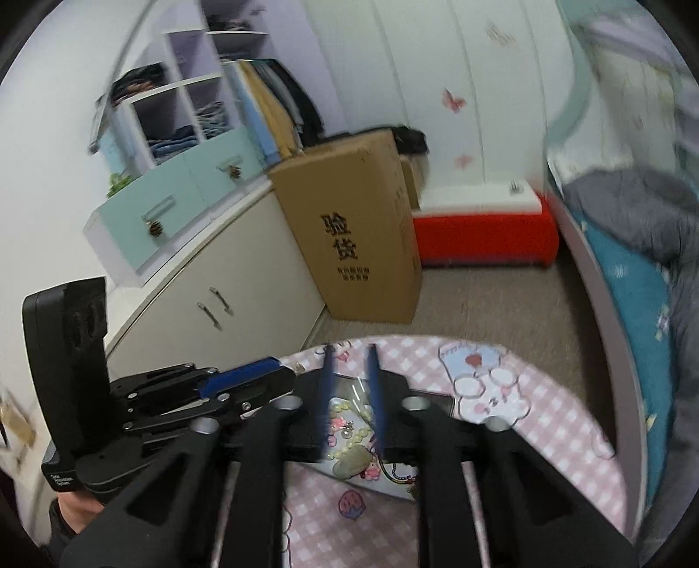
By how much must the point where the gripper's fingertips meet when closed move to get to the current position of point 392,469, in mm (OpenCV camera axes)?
(41, 140, 84)

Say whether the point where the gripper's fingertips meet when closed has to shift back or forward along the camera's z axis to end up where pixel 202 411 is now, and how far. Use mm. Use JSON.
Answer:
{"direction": "back", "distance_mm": 22}

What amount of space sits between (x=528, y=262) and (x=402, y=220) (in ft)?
2.546

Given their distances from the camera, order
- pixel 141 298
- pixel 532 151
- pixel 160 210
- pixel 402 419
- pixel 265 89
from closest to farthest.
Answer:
1. pixel 402 419
2. pixel 141 298
3. pixel 160 210
4. pixel 265 89
5. pixel 532 151

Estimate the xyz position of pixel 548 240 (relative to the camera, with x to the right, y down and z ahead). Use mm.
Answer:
(1001, -220, 1068)

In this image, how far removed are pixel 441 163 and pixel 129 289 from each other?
1612 millimetres

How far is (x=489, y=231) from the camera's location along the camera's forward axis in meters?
1.169

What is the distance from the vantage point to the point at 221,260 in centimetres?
82.5

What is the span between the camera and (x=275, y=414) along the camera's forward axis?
0.072 m

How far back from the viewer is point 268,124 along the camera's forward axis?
3.254 ft

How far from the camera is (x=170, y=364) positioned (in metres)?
0.639

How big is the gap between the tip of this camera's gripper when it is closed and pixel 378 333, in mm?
1179

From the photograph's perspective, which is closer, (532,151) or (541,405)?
(541,405)

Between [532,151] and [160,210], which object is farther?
[532,151]

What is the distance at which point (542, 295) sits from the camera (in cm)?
109.8

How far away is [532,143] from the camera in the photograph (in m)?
1.061

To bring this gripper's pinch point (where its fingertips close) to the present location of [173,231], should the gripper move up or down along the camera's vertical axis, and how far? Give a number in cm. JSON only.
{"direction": "up", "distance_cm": 21.2}

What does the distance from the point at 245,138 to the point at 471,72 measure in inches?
45.48

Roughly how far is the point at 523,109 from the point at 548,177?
0.392 m

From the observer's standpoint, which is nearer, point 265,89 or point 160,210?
point 160,210

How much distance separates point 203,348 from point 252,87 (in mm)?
1086

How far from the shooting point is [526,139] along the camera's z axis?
106.4 centimetres

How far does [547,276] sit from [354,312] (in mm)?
1069

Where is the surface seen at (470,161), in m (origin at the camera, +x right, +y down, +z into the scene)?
(0.682, -0.689, 1.291)

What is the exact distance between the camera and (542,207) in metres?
1.058

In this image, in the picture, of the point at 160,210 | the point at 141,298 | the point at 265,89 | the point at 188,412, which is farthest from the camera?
the point at 265,89

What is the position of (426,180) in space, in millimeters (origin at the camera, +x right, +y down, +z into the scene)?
(460, -617, 1462)
